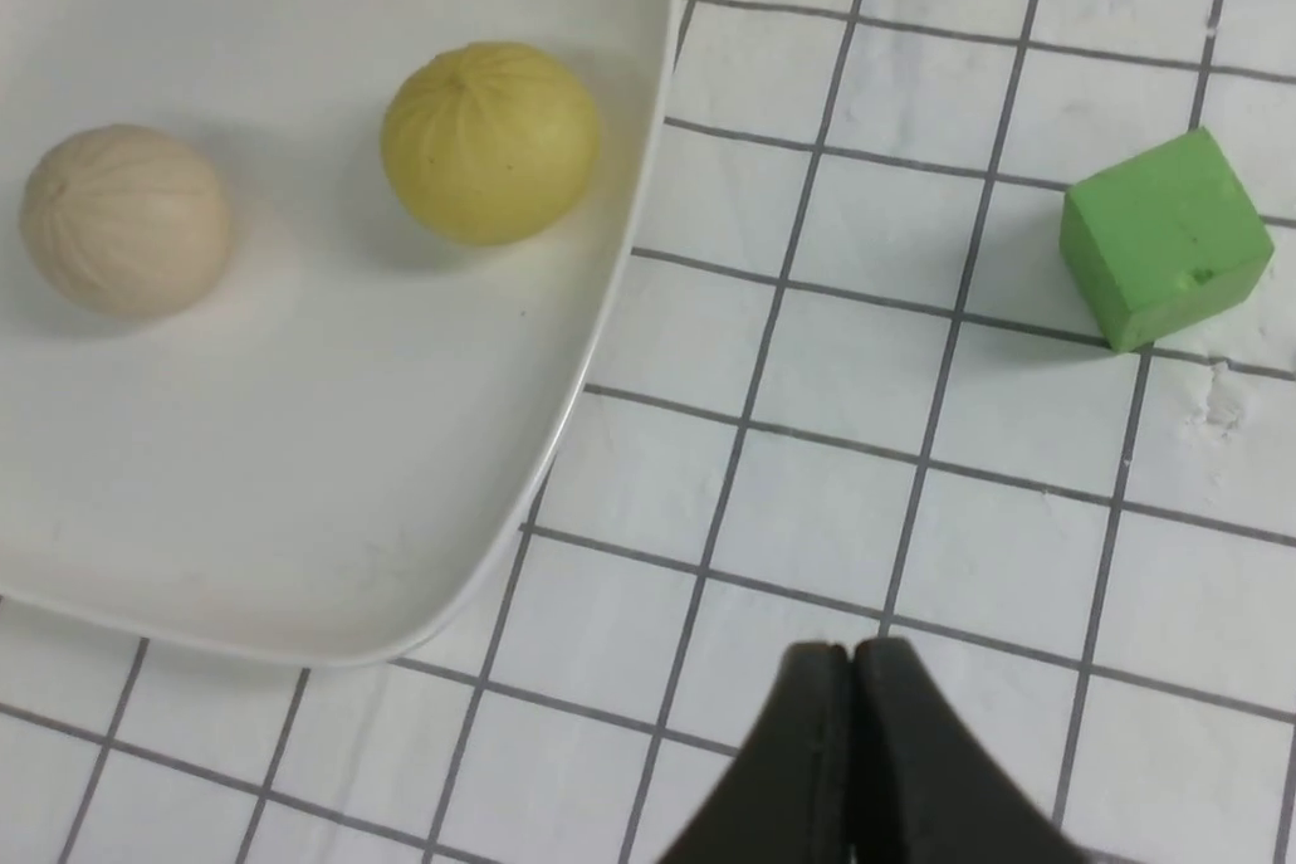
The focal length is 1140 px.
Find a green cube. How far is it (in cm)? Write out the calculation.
Pixel: (1163, 233)
Opposite edges: (1124, 161), (1203, 319)
Apparent size = sqrt((1203 - 1124)^2 + (319 - 161)^2) = 177 px
Real size ≈ 4.3 cm
Distance = focal length * real size / apparent size = 1140 * 4.3 / 177 = 27.7 cm
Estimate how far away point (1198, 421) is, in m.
0.281
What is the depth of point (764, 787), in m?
0.086
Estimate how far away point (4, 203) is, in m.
0.349
